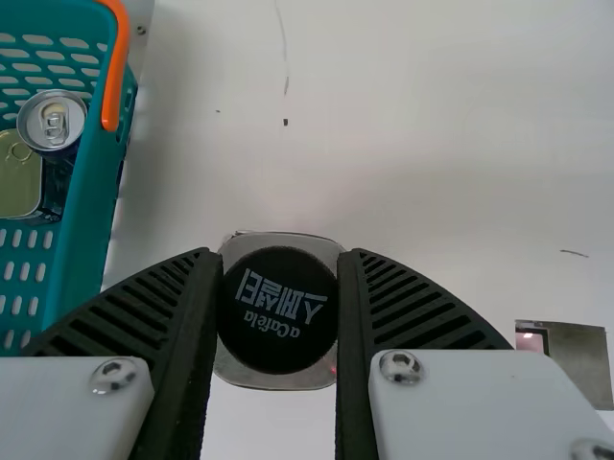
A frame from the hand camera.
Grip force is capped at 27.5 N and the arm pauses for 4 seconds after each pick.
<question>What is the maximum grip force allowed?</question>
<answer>The maximum grip force allowed is 27.5 N.</answer>
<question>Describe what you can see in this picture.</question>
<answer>A gripper with black ribbed fingers is positioned around an item with a round black top, above a white surface. On the left is a teal perforated basket with an orange handle, holding a drink can and a flat tin with a pull ring. A square metallic-looking piece lies near the right edge.</answer>
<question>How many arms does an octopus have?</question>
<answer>An octopus has eight arms.</answer>
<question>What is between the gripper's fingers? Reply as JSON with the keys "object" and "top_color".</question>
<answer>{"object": "container with a round lid", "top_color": "black"}</answer>
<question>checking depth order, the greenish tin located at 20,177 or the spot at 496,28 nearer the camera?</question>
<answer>the greenish tin located at 20,177</answer>
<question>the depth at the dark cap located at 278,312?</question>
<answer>around 11.1 centimetres</answer>
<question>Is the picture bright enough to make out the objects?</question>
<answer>Yes, the scene is well lit and the main objects are easy to make out.</answer>
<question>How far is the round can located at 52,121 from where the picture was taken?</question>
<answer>around 29.7 centimetres</answer>
